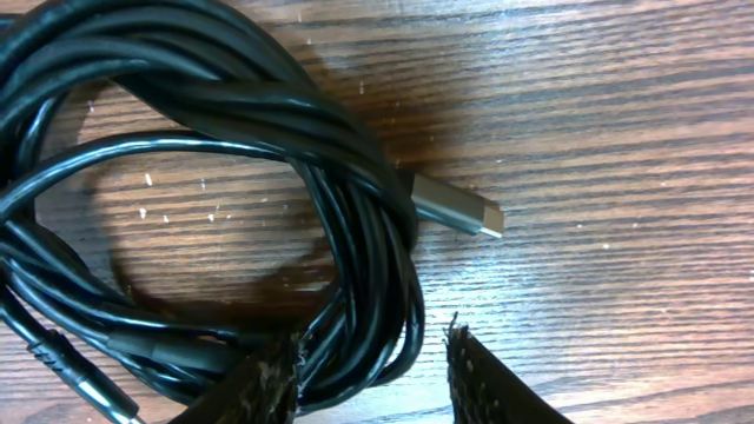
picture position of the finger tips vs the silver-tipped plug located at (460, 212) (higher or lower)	Lower
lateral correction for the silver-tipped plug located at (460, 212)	Right 22 mm
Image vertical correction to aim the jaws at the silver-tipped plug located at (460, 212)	Up
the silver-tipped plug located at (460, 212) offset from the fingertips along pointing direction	20 mm
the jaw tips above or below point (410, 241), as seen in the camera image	Below
